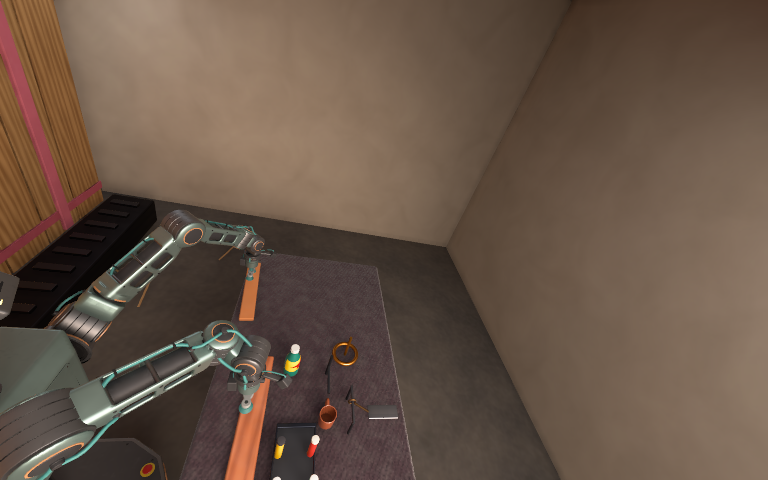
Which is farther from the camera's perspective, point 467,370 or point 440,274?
point 440,274

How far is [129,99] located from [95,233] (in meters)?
1.15

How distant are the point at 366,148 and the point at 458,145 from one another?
94.1cm

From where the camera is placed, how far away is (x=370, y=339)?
1.41 meters

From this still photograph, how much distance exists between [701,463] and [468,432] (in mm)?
1115

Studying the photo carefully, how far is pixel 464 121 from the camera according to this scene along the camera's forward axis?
2.92 m

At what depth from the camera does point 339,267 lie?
175.6 centimetres

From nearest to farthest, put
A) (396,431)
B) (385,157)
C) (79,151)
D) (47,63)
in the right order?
(396,431) < (47,63) < (79,151) < (385,157)

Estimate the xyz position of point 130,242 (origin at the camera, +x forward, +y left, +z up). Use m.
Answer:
(2.275, 1.921, -0.019)

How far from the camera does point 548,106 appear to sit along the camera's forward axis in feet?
8.30

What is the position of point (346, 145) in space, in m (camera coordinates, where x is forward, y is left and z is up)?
(2.904, 0.363, 0.914)

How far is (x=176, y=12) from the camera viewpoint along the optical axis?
7.093ft

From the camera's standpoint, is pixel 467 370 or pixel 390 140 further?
pixel 390 140

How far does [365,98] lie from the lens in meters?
2.68

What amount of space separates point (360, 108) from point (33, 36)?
2030 mm

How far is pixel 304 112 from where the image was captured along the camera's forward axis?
105.36 inches

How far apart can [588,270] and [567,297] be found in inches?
9.45

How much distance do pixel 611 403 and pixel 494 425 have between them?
74.3cm

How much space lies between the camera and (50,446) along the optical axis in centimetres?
41.3

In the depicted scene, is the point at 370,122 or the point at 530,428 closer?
the point at 530,428

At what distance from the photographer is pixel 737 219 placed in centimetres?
133.6

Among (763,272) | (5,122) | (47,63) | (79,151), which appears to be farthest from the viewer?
(79,151)

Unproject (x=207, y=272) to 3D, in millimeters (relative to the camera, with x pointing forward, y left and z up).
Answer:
(2428, 1427, -263)
